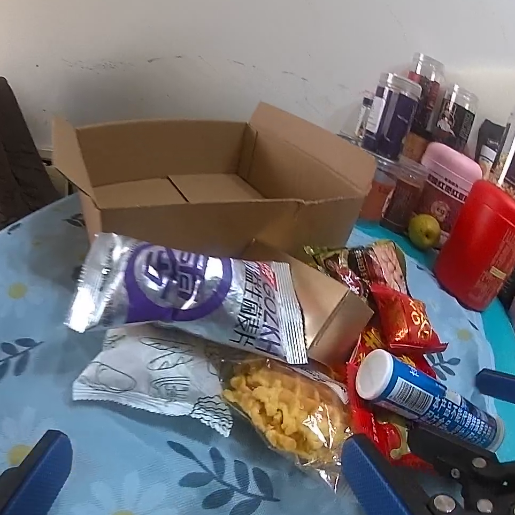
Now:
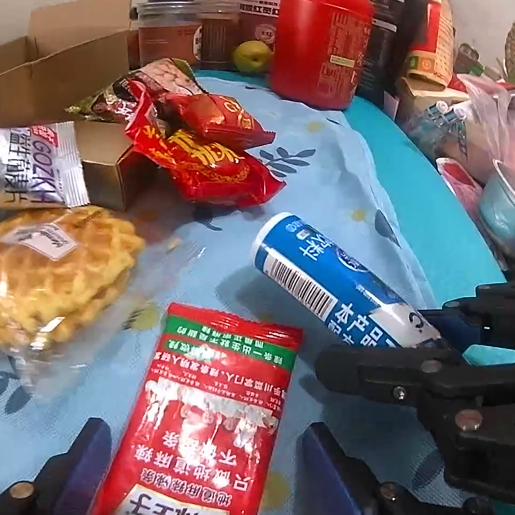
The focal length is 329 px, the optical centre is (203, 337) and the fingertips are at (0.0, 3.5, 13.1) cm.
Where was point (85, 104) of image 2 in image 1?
[319, 252]
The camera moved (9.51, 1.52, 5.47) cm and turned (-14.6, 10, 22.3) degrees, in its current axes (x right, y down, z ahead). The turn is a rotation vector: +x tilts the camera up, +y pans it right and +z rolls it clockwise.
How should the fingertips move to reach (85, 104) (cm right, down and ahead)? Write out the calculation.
Match in image 1: (319, 252)
Lens distortion: too large to triangulate
Estimated depth ≈ 18.5 cm
Right of the camera ≈ -8.7 cm
Down from the camera ≈ -17.1 cm
From the fingertips = (right, down, depth) - fingertips = (-8.7, -17.1, 18.5) - (0.0, 3.5, 13.1) = (-8.7, -20.6, 5.4) cm
If I closed now, would that point be between the fingertips? no
